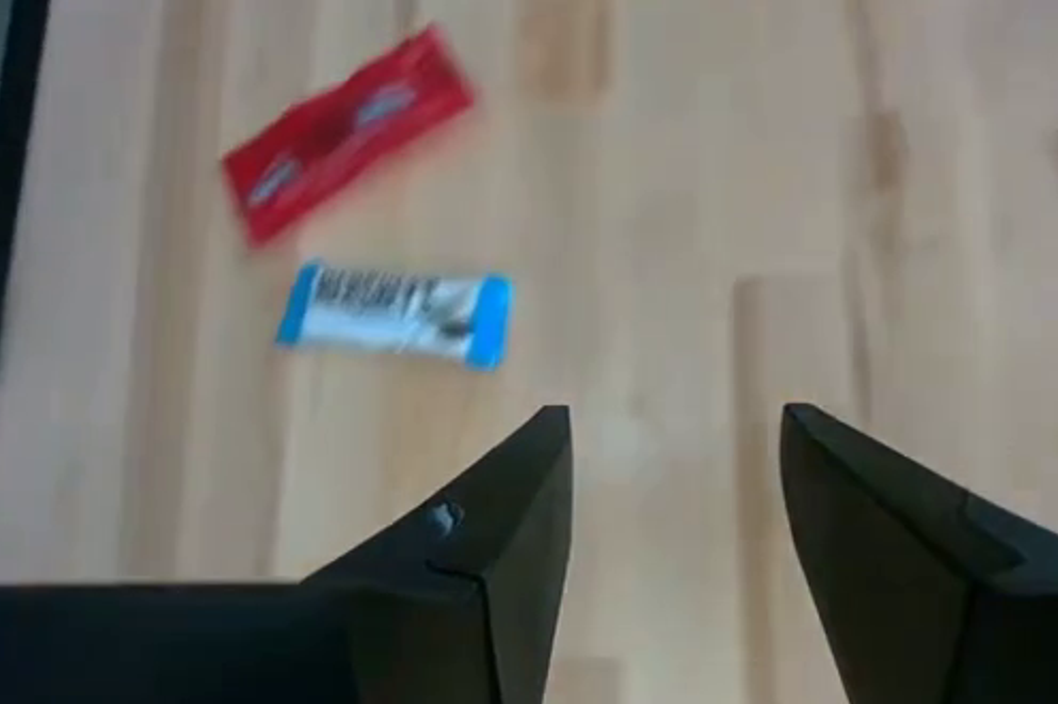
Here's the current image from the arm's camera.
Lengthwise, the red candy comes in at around 11.0 cm.
